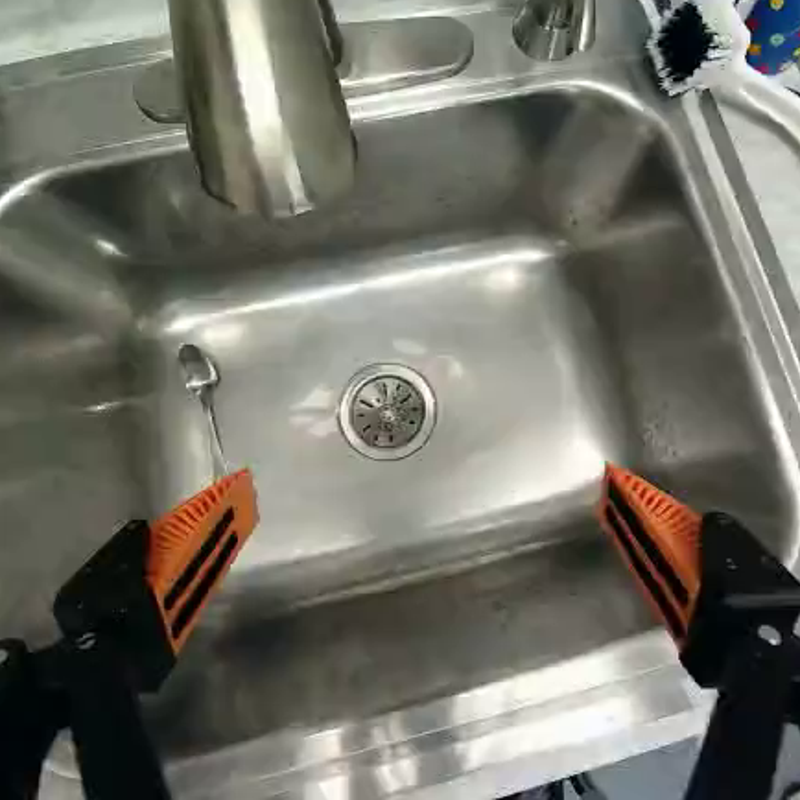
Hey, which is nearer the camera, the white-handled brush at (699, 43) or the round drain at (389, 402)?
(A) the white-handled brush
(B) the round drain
A
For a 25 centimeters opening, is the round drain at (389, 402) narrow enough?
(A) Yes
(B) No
A
